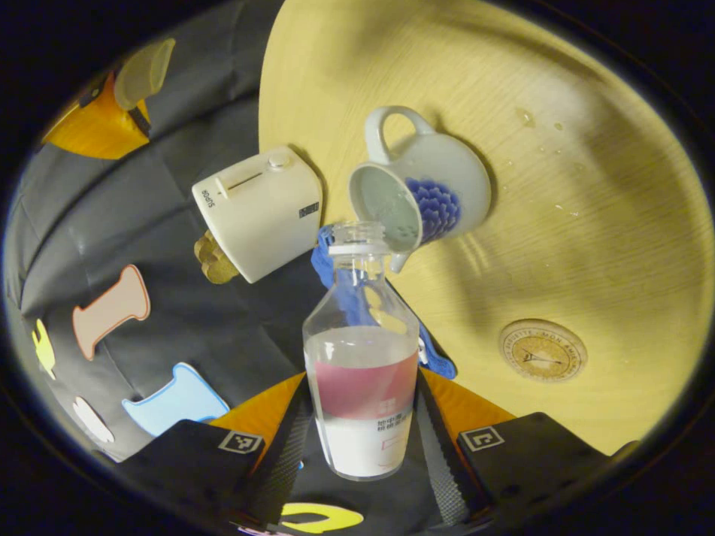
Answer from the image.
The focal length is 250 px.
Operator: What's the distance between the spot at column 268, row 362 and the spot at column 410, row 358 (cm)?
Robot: Somewhere around 39.1 cm.
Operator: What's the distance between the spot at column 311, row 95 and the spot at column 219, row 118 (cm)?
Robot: Somewhere around 50.2 cm.
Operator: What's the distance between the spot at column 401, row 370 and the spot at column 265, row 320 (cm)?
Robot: Somewhere around 38.6 cm.
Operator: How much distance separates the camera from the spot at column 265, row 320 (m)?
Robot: Close to 0.428 m.
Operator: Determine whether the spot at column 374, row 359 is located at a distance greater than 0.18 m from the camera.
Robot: Nope
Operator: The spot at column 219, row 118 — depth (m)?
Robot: The camera is 0.496 m from the spot at column 219, row 118.
